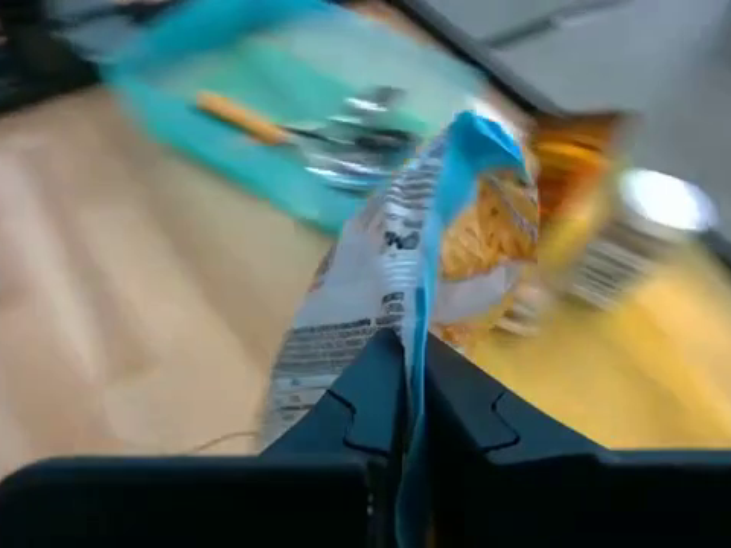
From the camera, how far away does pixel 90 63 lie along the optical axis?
1.496 ft

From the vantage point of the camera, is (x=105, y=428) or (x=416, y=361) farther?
(x=105, y=428)

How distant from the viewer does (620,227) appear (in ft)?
1.03

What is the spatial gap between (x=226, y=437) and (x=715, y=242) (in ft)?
1.37

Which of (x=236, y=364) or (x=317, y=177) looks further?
(x=317, y=177)

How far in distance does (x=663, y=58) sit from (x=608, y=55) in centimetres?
29.6

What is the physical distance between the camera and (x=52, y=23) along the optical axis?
41.7 centimetres

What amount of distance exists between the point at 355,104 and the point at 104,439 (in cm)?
35.5

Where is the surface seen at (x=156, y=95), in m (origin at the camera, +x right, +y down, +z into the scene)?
(-0.189, -0.162, 0.445)

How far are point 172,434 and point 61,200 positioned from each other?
0.22 metres

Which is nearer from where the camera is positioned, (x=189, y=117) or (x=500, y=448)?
(x=500, y=448)

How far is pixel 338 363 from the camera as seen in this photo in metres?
0.11

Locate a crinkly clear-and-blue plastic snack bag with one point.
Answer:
(413,261)

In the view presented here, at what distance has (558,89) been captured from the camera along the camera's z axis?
512 millimetres

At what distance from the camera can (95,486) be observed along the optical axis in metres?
0.04

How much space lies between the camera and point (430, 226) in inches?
4.31

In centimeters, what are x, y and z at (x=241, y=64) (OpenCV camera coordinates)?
(-12.7, -21.4, 50.4)

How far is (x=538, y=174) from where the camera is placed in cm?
36.0
